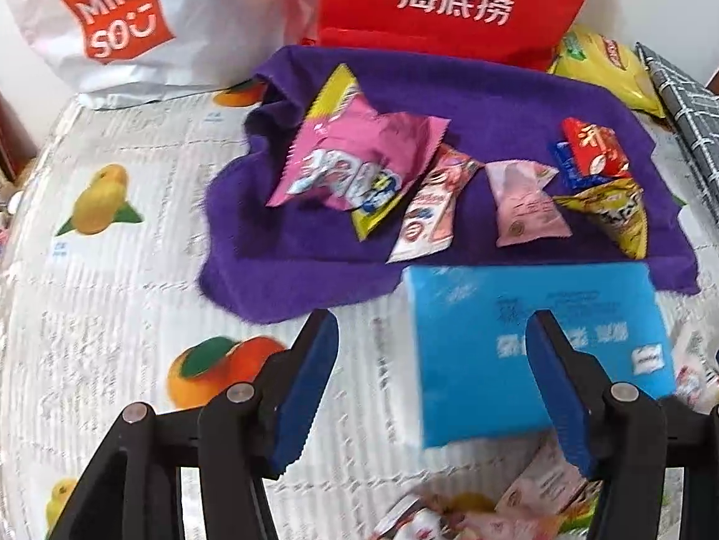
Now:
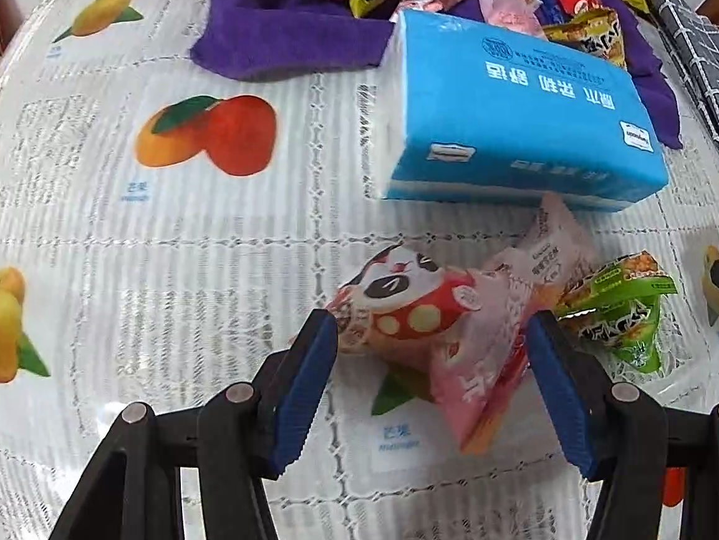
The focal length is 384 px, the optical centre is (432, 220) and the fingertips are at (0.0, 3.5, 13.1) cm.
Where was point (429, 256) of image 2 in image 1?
[450, 505]
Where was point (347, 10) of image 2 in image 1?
[351, 227]
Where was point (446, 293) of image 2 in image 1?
out of view
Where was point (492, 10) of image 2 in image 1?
[504, 192]
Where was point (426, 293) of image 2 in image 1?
out of view
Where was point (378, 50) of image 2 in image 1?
[388, 288]
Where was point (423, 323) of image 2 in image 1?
out of view
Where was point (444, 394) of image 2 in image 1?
out of view
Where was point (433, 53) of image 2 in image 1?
[444, 332]
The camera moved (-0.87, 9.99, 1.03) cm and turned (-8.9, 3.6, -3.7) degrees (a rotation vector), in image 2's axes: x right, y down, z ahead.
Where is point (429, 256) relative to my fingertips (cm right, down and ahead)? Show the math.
Same point in image 1: (450, 505)
Lens distortion: too large to triangulate
Depth ~ 18.5 cm
Right of the camera = (x - centre x) * depth / focal length = (429 - 432) * 18.5 / 384 = -0.1 cm
Down from the camera = (y - centre y) * depth / focal length = (256 - 220) * 18.5 / 384 = 1.7 cm
From the fingertips = (right, down, depth) - fingertips = (-0.1, 1.7, 18.5) - (0.0, 3.5, 13.1) = (-0.1, -1.8, 5.4) cm
If I closed now, would that point be between the fingertips? no
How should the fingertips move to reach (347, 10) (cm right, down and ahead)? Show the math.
Same point in image 1: (351, 227)
Lens distortion: too large to triangulate
Depth ~ 22.7 cm
Right of the camera ~ -5.7 cm
Down from the camera ~ -14.2 cm
From the fingertips = (right, down, depth) - fingertips = (-5.7, -14.2, 22.7) - (0.0, 3.5, 13.1) = (-5.7, -17.7, 9.6) cm
If I closed now, would that point be between the fingertips? no
